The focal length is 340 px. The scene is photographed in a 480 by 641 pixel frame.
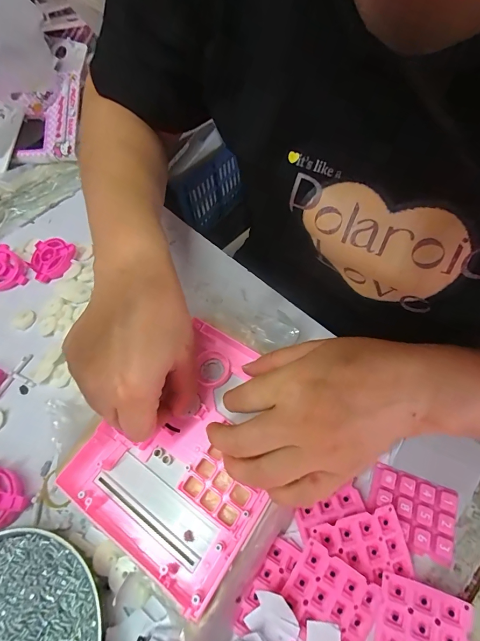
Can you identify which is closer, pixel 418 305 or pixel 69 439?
pixel 418 305

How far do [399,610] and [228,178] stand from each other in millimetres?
1058

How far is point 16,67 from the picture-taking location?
0.44 m

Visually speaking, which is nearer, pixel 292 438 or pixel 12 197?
pixel 292 438

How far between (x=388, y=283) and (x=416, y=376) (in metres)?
0.06

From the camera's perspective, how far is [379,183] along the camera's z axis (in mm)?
214

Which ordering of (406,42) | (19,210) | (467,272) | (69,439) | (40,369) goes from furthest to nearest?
(19,210) > (40,369) > (69,439) > (467,272) > (406,42)

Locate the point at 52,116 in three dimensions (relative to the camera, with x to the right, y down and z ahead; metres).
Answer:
(-0.256, -0.279, 0.466)

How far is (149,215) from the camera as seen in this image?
9.79 inches

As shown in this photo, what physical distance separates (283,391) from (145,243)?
5.36 inches

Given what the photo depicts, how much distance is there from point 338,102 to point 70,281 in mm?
322

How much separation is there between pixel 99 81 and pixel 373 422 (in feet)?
1.17

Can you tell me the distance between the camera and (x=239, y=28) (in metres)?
0.21

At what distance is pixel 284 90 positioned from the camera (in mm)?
223

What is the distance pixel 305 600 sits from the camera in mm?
213

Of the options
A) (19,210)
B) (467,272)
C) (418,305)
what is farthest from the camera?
(19,210)

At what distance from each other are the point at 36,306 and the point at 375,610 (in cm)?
40.2

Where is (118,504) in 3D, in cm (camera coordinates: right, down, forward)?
(-8.7, 13.1, 24.3)

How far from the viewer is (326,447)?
0.660 ft

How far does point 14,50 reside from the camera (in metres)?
0.42

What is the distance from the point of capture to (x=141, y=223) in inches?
9.58

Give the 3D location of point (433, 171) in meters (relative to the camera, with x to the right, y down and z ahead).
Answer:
(0.112, -0.086, 0.197)

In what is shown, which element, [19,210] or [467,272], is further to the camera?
[19,210]
